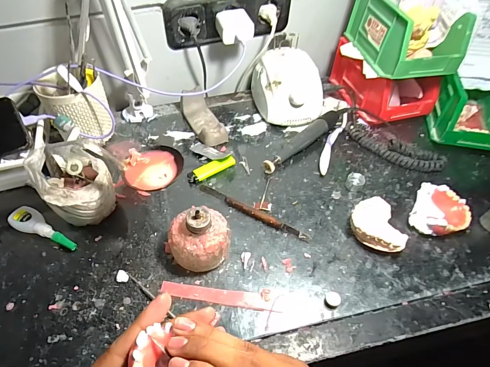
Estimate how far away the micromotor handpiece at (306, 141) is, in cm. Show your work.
Edge pixels: (264, 169), (346, 108)
True span ≈ 17.0 cm
Apparent span = √((346 - 264)² + (169 - 108)²) = 102 px
Focal length ≈ 310 px
Depth = focal length × true span / apparent span = 310 × 17.0 / 102 = 51.7 cm
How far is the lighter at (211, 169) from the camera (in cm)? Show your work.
Edge pixels: (188, 180), (234, 157)
True span ≈ 8.0 cm
Apparent span = √((234 - 188)² + (180 - 157)²) = 51 px
Depth = focal length × true span / apparent span = 310 × 8.0 / 51 = 48.6 cm
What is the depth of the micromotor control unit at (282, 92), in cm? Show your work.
Edge pixels: (286, 46), (286, 126)
True span ≈ 14.4 cm
Apparent span = 126 - 46 = 80 px
Depth = focal length × true span / apparent span = 310 × 14.4 / 80 = 55.8 cm
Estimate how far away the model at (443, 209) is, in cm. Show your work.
Edge pixels: (408, 217), (472, 218)
True span ≈ 8.5 cm
Apparent span = √((472 - 408)² + (218 - 217)²) = 64 px
Depth = focal length × true span / apparent span = 310 × 8.5 / 64 = 41.2 cm
